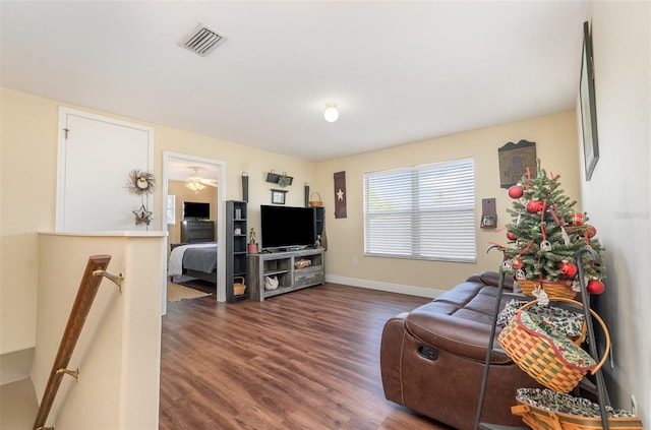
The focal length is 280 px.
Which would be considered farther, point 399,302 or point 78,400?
point 399,302

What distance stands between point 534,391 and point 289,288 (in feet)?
12.7

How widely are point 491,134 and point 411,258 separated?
2.18 metres

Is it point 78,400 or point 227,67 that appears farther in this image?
point 227,67

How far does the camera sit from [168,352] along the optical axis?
8.36 feet

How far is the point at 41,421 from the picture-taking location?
165 centimetres

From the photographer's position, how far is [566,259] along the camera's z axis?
39.8 inches

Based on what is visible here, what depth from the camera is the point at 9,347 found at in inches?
103

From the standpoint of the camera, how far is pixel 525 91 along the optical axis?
2.84 meters

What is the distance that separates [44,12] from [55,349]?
2.28m

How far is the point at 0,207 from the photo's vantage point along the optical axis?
262 centimetres

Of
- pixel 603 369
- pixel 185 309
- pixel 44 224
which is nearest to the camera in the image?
pixel 603 369

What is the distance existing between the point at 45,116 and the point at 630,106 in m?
4.48

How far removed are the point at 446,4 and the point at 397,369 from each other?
223 centimetres

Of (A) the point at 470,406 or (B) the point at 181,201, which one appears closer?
(A) the point at 470,406

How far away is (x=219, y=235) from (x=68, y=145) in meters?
2.04

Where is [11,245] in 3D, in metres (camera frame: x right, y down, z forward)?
(-3.05, 0.30, 2.68)

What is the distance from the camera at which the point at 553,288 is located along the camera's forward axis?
3.47 feet

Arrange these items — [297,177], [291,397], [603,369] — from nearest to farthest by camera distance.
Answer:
[603,369] < [291,397] < [297,177]

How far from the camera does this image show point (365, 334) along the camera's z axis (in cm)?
288

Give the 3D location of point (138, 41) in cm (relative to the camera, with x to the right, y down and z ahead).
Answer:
(-136, -127, 201)

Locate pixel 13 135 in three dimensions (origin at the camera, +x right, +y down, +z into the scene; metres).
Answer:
(-3.06, -0.78, 2.71)

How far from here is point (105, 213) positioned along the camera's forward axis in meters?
3.24
